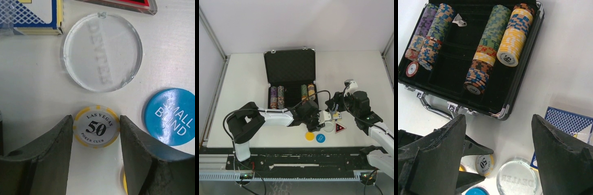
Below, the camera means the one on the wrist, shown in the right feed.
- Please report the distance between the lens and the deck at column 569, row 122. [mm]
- 237mm
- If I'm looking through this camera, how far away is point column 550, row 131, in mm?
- 103mm
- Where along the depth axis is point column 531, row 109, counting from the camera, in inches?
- 11.3in
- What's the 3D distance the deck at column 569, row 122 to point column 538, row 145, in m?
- 0.133m
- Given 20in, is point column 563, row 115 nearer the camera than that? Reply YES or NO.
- YES
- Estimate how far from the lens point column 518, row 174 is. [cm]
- 26.7cm
